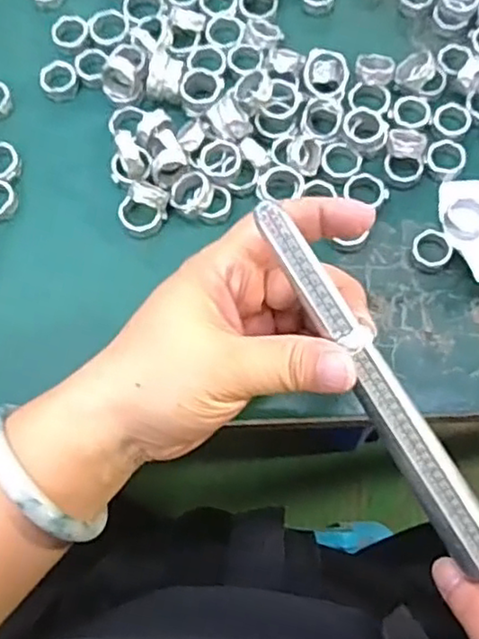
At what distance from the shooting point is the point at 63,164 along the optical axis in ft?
1.229

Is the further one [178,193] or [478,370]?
[178,193]

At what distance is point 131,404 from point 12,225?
0.159m

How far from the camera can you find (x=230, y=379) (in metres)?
0.245

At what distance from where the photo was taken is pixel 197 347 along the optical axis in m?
0.248

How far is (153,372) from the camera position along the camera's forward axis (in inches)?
9.77

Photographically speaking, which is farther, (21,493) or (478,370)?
(478,370)

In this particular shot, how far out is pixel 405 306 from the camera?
33.6 centimetres

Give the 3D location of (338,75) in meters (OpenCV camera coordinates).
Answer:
(0.054, -0.130, 0.369)

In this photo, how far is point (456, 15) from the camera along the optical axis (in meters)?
0.387

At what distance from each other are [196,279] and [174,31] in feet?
0.651

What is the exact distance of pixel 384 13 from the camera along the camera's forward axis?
15.84 inches

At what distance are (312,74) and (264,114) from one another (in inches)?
1.33

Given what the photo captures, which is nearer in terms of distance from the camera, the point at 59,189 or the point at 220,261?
the point at 220,261

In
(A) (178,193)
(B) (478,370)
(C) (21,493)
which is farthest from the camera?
(A) (178,193)

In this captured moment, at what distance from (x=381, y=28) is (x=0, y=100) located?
0.221m

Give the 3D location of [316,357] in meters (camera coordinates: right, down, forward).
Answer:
(0.029, 0.015, 0.246)

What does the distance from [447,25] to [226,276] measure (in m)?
0.231

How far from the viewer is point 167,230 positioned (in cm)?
35.7

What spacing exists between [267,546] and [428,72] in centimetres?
27.0

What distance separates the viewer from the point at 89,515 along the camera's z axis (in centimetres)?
27.7

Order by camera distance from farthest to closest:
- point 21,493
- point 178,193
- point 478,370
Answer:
point 178,193 > point 478,370 > point 21,493

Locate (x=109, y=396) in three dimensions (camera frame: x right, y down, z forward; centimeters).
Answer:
(-4.9, 3.0, 25.1)
